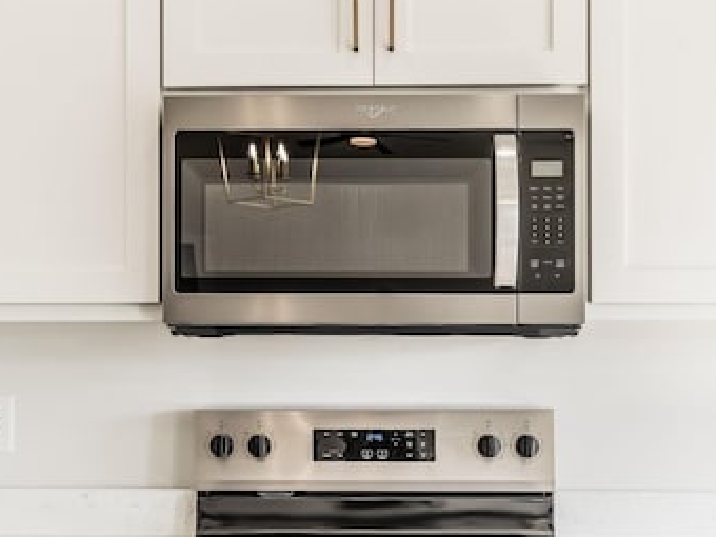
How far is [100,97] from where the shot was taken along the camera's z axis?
1.74m

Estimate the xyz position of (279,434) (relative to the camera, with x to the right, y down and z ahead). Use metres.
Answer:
(-0.15, 0.32, 1.94)

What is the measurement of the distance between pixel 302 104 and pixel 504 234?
0.39 meters

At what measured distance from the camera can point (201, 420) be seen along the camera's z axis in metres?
1.95

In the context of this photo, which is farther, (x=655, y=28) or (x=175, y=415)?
(x=175, y=415)

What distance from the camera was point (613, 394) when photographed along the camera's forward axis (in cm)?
199

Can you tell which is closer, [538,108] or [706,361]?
[538,108]

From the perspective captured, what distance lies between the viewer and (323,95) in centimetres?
170

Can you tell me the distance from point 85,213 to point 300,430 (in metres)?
0.57

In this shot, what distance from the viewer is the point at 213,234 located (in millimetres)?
1683

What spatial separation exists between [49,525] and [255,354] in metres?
0.52

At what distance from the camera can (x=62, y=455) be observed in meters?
2.03

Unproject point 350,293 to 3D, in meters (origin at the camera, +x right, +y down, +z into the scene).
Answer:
(-0.01, 0.04, 1.67)

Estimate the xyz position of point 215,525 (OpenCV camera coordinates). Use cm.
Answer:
(-27, 49, 193)

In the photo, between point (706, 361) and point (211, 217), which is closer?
point (211, 217)

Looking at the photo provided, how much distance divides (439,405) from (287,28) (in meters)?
0.77

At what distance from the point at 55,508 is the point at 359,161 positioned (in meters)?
0.93

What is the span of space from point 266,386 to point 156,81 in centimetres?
63

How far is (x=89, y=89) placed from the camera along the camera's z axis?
174 centimetres

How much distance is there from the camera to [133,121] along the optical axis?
5.70ft

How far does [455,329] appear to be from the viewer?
5.66 ft
